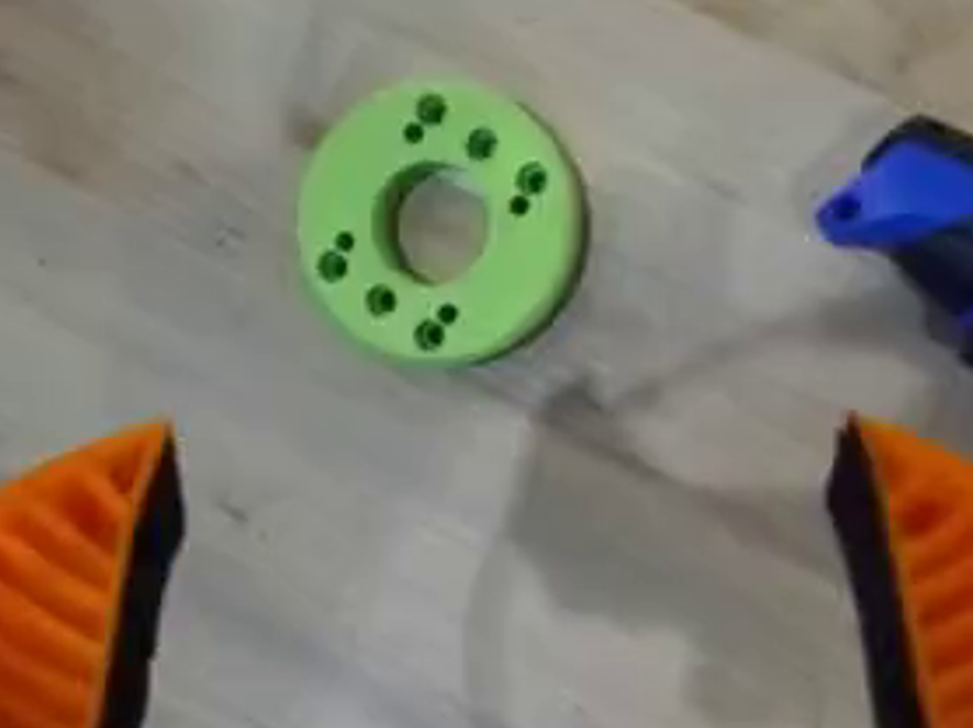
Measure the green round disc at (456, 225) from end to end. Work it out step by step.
Actual span ≈ 8.9 cm
Edge pixels: (299, 225), (582, 225)
Span in the image = 582 - 299 = 283 px
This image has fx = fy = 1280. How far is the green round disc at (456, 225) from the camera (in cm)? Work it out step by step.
Distance = focal length · actual span / span in the image = 1280 · 8.9 / 283 = 40.3 cm
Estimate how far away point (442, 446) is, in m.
0.419
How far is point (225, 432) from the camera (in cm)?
43.5
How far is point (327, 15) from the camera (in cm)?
41.9
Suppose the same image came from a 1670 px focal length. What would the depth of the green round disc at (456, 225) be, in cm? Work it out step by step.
Distance = focal length · actual span / span in the image = 1670 · 8.9 / 283 = 52.5 cm
